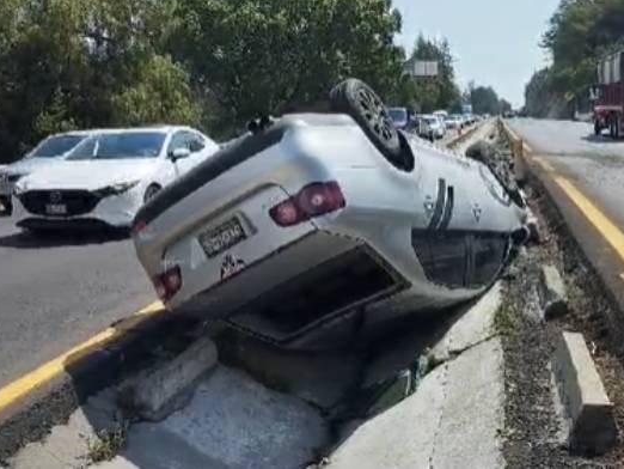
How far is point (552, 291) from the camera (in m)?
6.99
